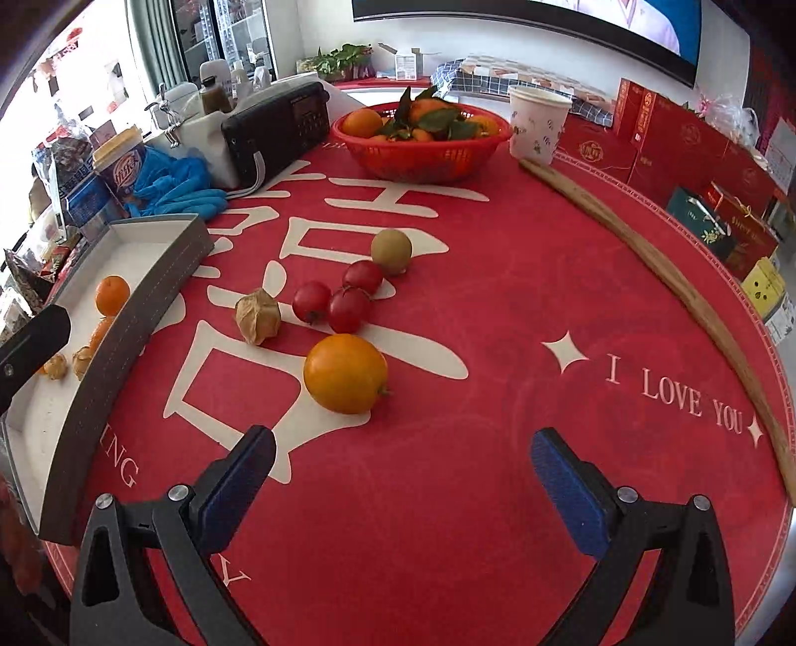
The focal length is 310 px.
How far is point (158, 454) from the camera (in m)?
0.125
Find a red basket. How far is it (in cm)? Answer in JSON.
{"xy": [435, 162], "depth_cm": 21.4}
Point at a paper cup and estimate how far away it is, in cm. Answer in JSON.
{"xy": [540, 111], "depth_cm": 22.0}
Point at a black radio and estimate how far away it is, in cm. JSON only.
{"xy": [286, 124], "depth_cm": 25.8}
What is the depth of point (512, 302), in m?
0.169
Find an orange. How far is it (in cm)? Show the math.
Position in the image: (344, 368)
Edges: (313, 347), (376, 401)
Size in pixels = √((376 − 313)² + (401 − 347)²) = 83 px
True size ≈ 3.4 cm
Depth = focal length × true size ÷ size in pixels = 310 × 3.4 ÷ 83 = 12.7 cm
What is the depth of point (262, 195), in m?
0.264
